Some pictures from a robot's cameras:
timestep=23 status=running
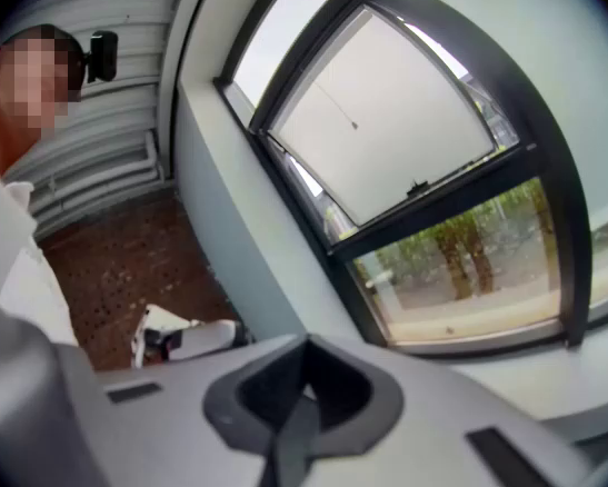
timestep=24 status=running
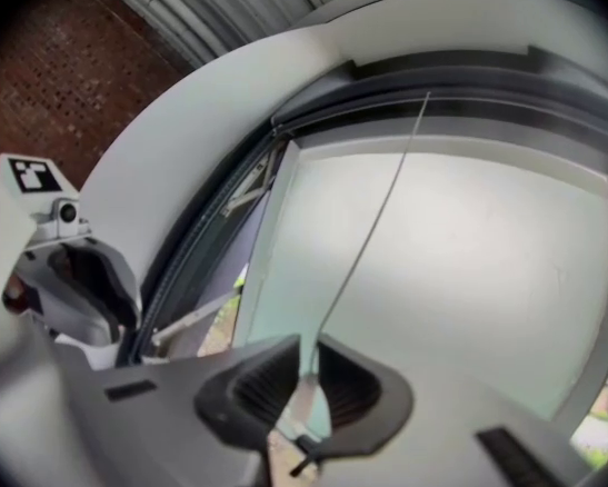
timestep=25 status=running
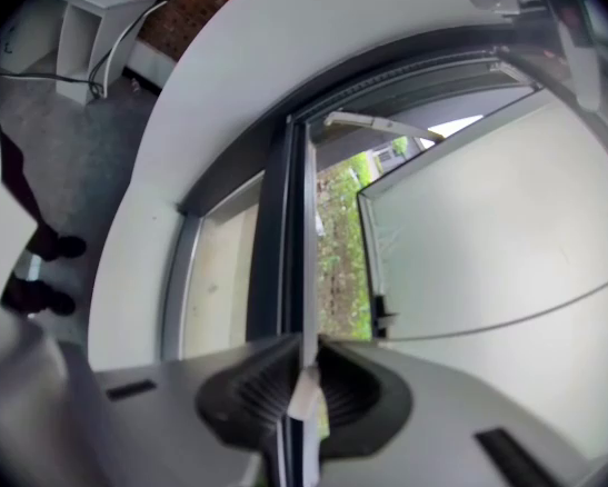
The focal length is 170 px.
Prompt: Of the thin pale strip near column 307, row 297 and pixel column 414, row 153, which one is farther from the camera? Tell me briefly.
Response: Pixel column 414, row 153 is farther.

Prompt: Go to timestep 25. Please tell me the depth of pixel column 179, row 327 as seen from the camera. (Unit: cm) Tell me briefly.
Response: It's about 54.9cm away.

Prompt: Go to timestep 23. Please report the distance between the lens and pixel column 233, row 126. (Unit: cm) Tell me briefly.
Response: I'd estimate 85.5cm.

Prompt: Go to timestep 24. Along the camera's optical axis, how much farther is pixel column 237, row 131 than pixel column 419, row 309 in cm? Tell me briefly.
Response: Depth difference is 20.5cm.

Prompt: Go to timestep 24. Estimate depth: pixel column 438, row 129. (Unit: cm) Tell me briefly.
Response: I'd estimate 22.6cm.

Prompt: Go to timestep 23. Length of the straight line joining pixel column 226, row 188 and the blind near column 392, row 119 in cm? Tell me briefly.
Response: About 78.6cm apart.

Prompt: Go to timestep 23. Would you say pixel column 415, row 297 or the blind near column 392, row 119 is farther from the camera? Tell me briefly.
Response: Pixel column 415, row 297 is further away.

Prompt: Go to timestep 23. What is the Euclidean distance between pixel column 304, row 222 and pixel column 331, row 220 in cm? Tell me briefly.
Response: About 27.8cm, straight-line.

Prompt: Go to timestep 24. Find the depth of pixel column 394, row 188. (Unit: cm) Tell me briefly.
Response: Roughly 29.4cm from the viewpoint.

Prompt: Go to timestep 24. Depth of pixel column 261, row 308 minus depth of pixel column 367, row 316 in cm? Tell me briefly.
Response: The gap is 20.2cm.

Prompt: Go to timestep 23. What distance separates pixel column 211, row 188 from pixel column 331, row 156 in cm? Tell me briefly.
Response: About 65.8cm, straight-line.

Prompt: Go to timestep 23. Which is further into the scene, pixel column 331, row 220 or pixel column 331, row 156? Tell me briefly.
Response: My answer is pixel column 331, row 220.

